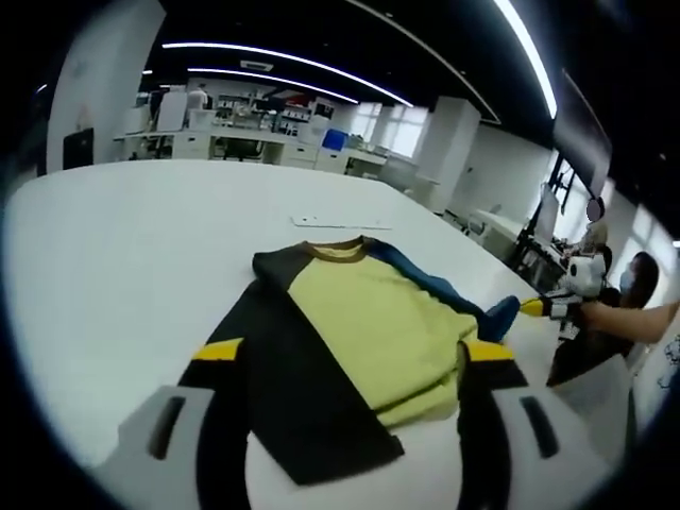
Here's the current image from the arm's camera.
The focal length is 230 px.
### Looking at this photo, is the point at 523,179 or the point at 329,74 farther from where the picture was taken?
The point at 329,74.

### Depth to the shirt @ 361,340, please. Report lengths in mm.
260 mm.

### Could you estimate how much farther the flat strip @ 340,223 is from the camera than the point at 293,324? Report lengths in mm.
333 mm.

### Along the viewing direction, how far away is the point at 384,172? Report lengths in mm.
2682 mm.

